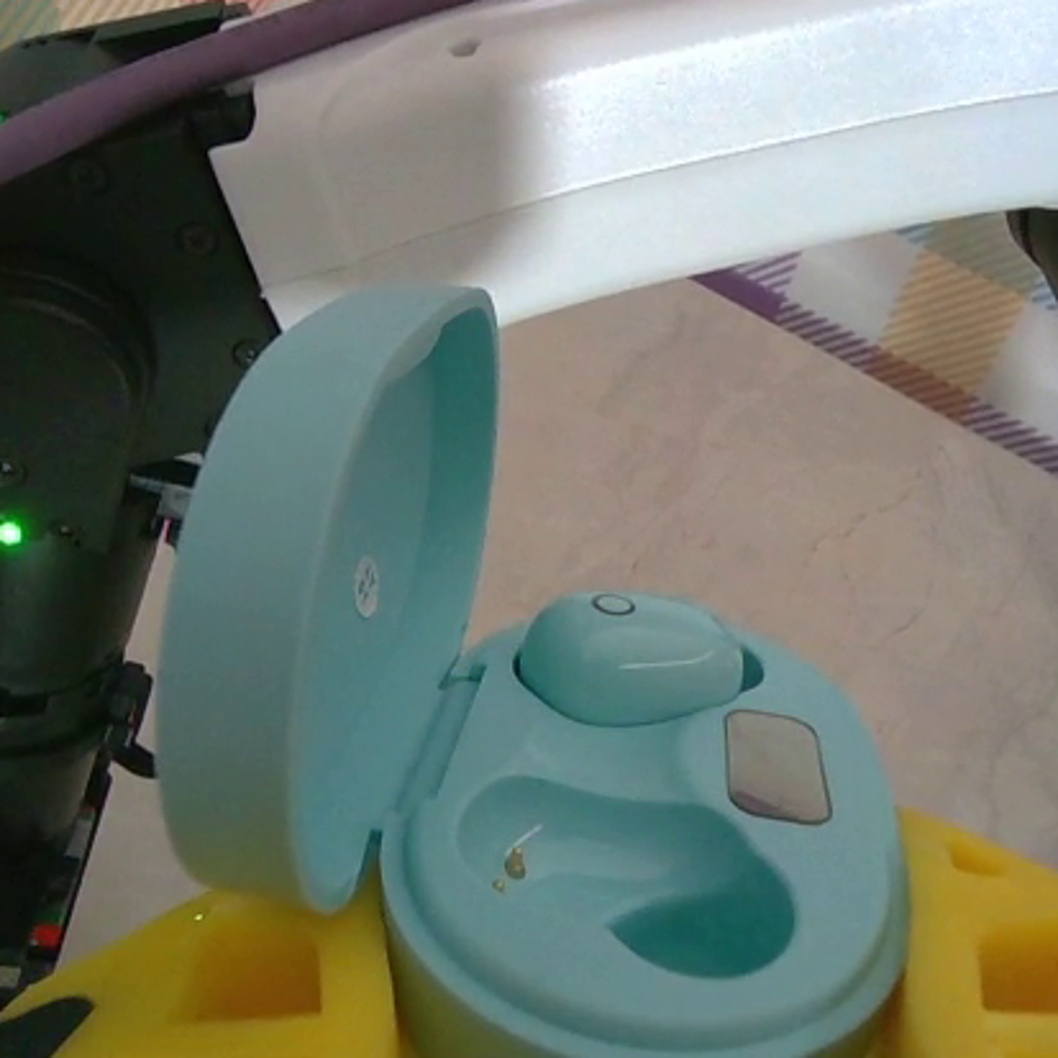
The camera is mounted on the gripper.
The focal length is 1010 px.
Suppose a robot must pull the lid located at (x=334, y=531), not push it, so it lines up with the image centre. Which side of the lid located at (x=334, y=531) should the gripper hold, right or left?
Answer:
right
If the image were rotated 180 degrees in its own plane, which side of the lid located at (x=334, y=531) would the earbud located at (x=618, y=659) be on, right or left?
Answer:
left
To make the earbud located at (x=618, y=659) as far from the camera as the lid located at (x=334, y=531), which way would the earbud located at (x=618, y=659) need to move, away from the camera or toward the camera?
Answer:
toward the camera
